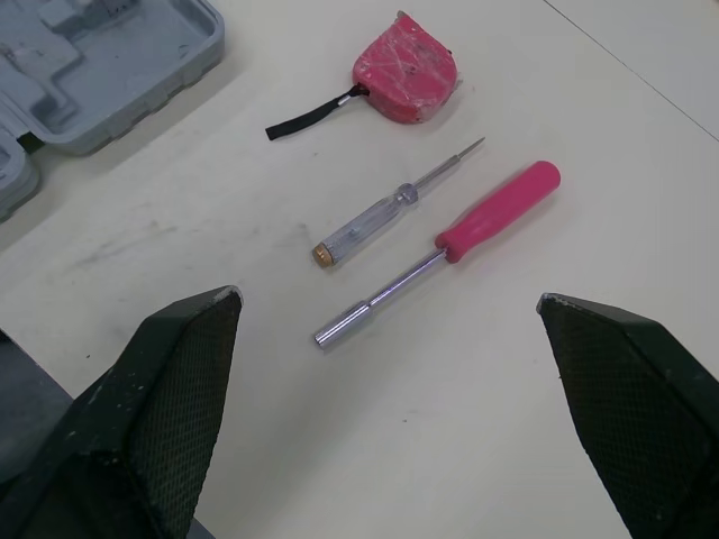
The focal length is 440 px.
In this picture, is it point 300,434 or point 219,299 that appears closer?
point 219,299

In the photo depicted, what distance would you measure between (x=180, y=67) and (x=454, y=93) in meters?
0.167

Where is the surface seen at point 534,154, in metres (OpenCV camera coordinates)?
(0.114, -0.077, 0.281)

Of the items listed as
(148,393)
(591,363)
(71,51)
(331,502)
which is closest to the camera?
(148,393)

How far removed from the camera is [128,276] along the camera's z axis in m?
0.228

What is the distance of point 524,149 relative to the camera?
28.1cm

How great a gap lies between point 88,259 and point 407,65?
21.2 centimetres

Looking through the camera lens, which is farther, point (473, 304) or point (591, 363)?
point (473, 304)

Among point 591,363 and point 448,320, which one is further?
point 448,320

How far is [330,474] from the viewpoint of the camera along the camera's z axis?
218mm

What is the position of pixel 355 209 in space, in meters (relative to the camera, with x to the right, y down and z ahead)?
(-0.002, -0.037, 0.256)

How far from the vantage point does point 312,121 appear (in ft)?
0.866

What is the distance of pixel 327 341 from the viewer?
0.233 metres

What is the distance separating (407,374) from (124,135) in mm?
206

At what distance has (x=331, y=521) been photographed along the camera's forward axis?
21.2 centimetres

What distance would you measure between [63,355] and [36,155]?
109 millimetres

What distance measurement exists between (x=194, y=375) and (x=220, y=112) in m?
0.221

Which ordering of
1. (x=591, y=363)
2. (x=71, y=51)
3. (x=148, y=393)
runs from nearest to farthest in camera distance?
(x=148, y=393) < (x=591, y=363) < (x=71, y=51)

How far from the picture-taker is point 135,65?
0.250m

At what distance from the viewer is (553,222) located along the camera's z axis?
27.1 cm

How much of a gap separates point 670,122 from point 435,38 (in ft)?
0.596

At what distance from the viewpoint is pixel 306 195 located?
10.00 inches

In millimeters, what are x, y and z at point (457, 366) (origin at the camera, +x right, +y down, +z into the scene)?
(54, 51, 240)
